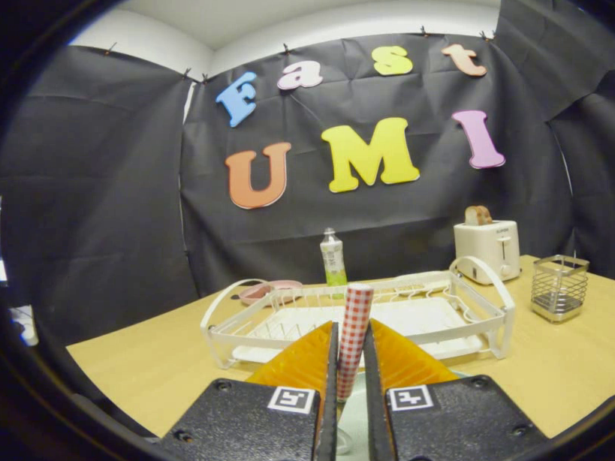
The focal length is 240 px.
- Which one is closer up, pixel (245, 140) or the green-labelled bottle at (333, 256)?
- the green-labelled bottle at (333, 256)
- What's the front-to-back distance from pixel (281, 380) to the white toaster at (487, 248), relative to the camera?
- 13.8 in
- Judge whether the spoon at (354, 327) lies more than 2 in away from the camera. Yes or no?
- yes
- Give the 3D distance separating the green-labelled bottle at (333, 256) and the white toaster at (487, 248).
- 15.1 in
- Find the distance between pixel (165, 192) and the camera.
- 37.3 in
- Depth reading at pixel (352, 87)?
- 33.1 in
